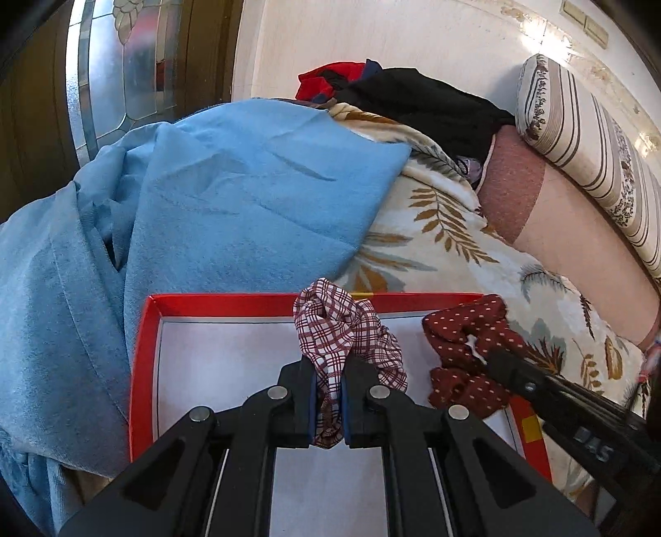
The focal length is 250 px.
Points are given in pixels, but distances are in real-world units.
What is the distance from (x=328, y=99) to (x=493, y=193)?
401 millimetres

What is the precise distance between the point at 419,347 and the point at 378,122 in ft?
1.381

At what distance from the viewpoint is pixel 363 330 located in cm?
11.9

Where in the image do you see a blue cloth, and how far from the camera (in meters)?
(231, 197), 0.230 meters

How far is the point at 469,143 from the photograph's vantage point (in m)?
0.425

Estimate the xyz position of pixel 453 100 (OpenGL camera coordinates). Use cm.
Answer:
(28.2, 39.9, -42.1)

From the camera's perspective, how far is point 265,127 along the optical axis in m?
0.338

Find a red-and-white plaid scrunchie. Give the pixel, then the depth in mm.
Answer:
(339, 331), 108 mm

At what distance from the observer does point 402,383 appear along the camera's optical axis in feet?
0.388

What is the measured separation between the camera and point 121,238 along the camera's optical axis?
145 mm

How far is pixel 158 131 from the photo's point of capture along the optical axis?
0.251m

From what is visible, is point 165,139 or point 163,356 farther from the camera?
point 165,139

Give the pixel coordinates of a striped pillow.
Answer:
[587, 136]

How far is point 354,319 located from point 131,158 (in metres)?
0.375

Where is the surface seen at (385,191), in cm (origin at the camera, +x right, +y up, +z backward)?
(7.1, 10.7, -30.1)

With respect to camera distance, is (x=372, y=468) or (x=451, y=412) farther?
(x=372, y=468)

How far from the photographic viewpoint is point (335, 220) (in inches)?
9.91

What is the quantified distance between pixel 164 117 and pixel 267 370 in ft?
2.803

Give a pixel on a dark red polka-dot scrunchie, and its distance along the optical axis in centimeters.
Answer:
(462, 331), 14.9 centimeters

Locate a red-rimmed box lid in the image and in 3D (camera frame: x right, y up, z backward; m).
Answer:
[215, 301], at (-0.065, -0.014, -0.135)

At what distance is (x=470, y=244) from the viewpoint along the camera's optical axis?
31.5 cm
